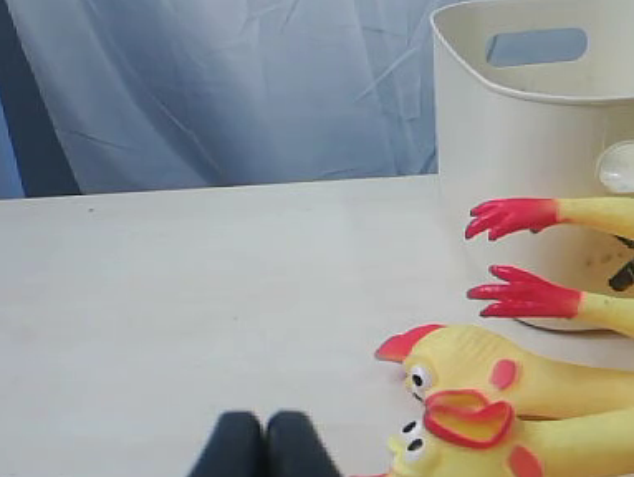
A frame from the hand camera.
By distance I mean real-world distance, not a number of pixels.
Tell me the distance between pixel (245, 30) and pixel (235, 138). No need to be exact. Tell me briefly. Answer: About 125 mm.
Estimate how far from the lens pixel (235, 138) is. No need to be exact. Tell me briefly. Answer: About 903 mm from the camera.
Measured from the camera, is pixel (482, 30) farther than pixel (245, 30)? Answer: no
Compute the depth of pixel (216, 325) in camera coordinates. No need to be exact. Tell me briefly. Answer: It's 512 mm away.
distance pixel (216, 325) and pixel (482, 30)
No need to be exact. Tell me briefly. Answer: approx 307 mm
